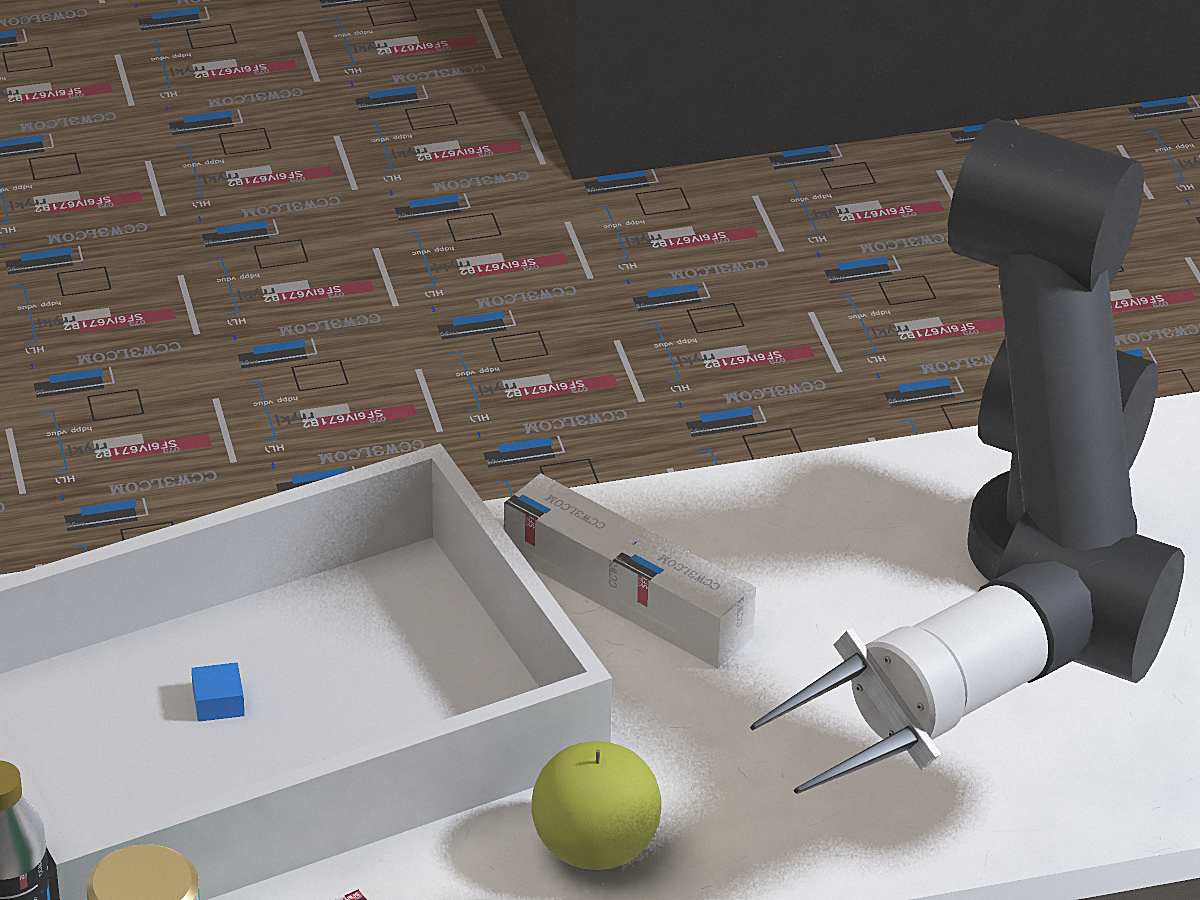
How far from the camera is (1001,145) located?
241.2cm

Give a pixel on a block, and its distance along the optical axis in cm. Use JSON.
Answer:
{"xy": [218, 691], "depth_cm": 257.8}

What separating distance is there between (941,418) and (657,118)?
55.3cm

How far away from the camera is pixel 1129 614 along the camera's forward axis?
238.8 cm

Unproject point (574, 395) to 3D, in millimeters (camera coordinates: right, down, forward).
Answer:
(-28, -60, 4315)

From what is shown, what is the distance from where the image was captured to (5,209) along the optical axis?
4.556 metres

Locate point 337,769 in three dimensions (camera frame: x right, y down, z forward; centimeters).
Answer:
(-16.4, 20.0, 245.0)

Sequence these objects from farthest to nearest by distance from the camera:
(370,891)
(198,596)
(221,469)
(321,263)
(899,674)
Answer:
(321,263)
(221,469)
(198,596)
(370,891)
(899,674)

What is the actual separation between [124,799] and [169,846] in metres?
0.116

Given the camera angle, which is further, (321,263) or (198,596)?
(321,263)

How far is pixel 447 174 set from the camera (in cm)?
462.6

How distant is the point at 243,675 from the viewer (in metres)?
2.618

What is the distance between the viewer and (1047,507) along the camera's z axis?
2415 millimetres

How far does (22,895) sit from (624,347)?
208.6 cm

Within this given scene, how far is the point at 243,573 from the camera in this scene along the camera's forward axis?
2664 mm

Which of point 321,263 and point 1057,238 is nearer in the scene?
point 1057,238

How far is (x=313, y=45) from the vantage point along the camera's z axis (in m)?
4.826

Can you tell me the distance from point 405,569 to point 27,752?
0.302 m
